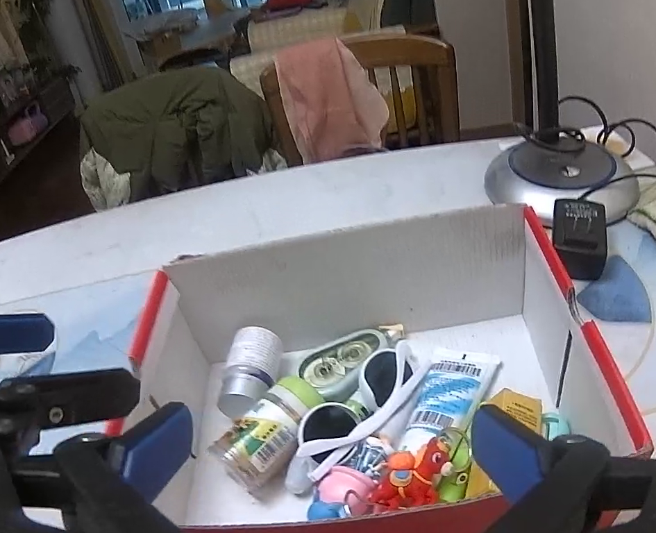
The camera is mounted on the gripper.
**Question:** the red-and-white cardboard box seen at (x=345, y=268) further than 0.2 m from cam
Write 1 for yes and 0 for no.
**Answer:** 1

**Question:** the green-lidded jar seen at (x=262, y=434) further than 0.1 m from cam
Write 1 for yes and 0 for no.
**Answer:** 1

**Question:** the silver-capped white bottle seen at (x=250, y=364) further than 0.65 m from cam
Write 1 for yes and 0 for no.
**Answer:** 0

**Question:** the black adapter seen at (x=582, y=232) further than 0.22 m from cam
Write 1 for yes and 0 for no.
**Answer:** 1

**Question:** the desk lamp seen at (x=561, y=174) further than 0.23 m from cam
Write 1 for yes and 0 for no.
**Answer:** 1

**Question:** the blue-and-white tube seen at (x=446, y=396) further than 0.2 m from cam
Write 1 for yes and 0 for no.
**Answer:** 1

